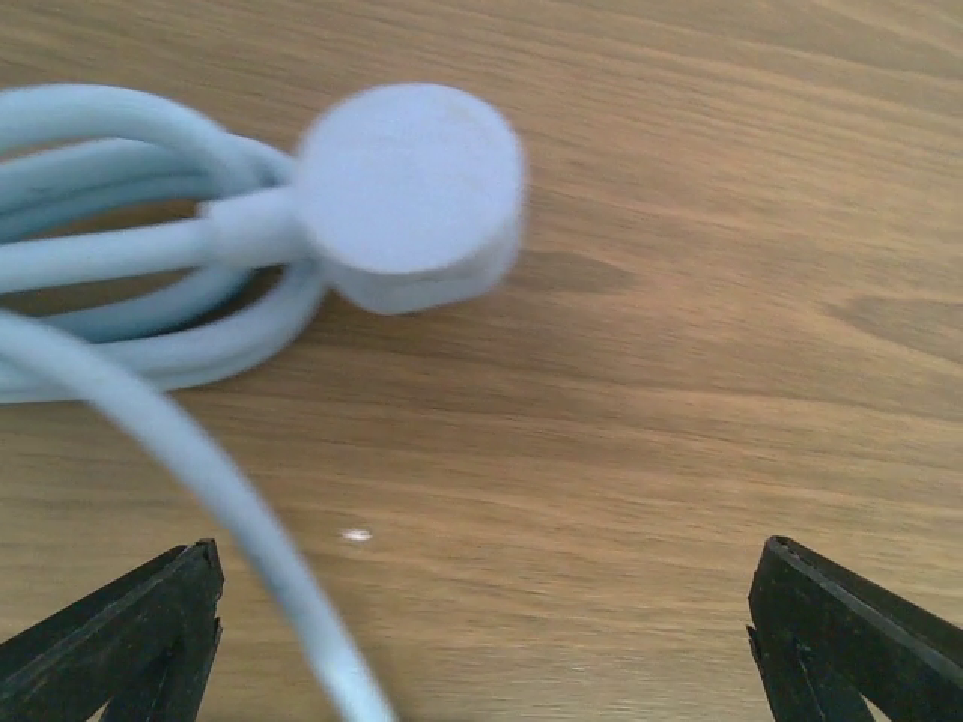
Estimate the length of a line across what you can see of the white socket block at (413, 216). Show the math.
Actual size ≈ 3.4 cm
Endpoints: (397, 84), (424, 307)
Size in the image = √((424 − 397)² + (307 − 84)²) = 225 px
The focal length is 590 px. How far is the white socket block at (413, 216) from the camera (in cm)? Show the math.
Distance from the camera = focal length × actual size ÷ size in the image = 590 × 3.4 ÷ 225 = 8.9 cm
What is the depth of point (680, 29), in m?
0.14
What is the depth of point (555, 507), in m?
0.12
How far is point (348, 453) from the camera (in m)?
0.12
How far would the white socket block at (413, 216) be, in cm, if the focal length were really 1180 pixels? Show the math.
Distance from the camera = focal length × actual size ÷ size in the image = 1180 × 3.4 ÷ 225 = 17.8 cm
